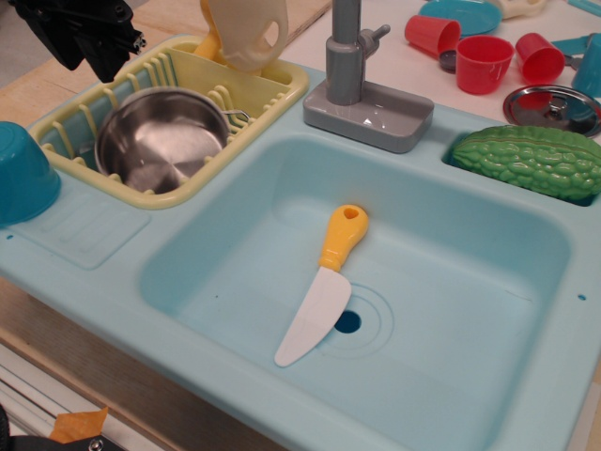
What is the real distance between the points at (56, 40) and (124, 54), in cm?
4.2
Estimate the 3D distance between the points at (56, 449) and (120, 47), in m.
0.228
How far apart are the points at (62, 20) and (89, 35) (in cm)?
3.0
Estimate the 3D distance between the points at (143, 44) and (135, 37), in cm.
0.9
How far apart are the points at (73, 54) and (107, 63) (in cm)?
4.6
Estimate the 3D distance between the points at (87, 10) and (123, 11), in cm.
2.1
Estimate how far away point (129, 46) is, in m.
0.342
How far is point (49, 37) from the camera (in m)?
0.363
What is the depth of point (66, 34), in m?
0.376
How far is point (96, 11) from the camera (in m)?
0.326
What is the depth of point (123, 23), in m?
0.324
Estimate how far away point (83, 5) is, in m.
0.329
